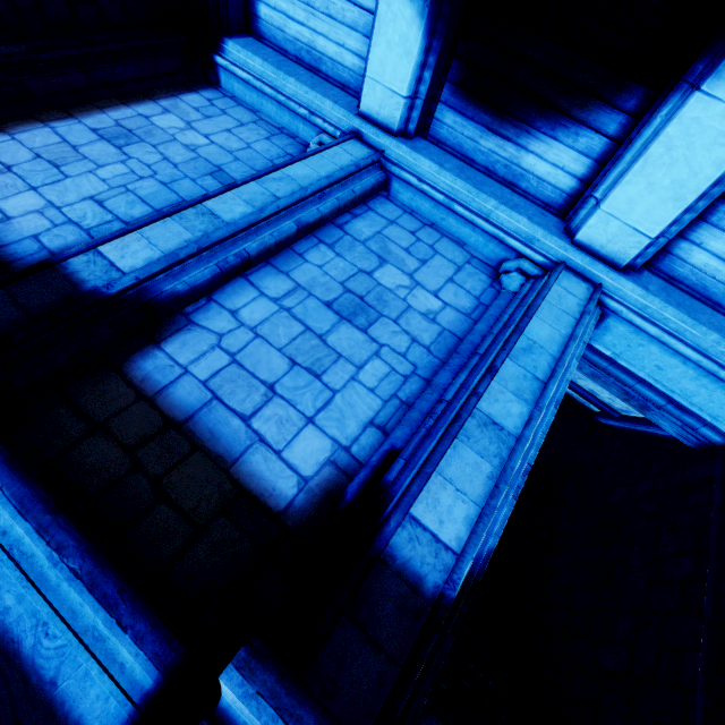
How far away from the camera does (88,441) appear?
2.44 meters

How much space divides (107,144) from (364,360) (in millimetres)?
3937

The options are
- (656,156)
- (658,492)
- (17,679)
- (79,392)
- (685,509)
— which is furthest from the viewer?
(658,492)

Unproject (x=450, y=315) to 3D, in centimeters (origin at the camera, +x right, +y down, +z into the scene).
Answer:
(93, -50, 384)

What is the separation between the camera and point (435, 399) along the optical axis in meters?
3.12

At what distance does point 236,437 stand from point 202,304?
1.32 metres

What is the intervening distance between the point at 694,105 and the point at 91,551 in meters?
5.22

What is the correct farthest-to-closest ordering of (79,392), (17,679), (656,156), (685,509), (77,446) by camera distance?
(685,509)
(656,156)
(79,392)
(77,446)
(17,679)

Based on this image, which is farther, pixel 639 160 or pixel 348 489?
pixel 639 160

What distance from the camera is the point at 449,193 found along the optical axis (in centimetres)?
442

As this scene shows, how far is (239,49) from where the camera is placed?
5094 millimetres

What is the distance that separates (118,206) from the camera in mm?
3680

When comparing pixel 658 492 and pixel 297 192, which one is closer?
pixel 297 192

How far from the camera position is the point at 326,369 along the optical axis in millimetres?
3156

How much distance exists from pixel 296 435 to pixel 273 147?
4.09m

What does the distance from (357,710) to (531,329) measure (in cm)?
308

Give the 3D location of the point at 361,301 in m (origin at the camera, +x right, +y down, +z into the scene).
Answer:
(-0.01, -0.62, 3.68)

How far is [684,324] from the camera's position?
3842mm

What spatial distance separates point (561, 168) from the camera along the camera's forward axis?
417 cm

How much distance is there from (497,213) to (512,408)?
8.47 feet

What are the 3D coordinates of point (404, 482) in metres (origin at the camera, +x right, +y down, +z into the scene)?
(0.29, 0.82, 2.48)

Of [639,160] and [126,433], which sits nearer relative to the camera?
[126,433]

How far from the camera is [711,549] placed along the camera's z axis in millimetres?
3736
